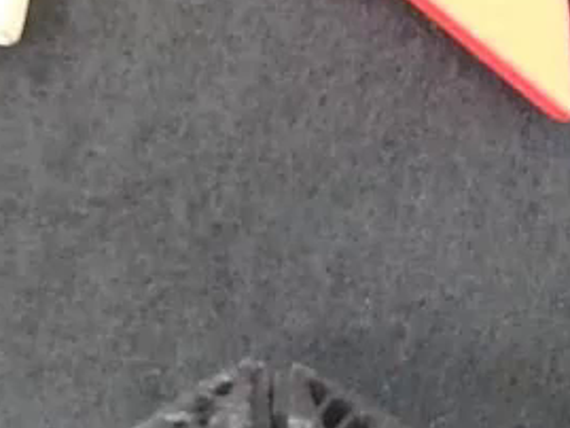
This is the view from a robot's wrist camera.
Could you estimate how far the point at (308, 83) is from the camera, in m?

Around 0.144 metres

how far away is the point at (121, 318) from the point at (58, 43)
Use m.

Around 0.040 metres

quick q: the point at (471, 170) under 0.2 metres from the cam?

Yes

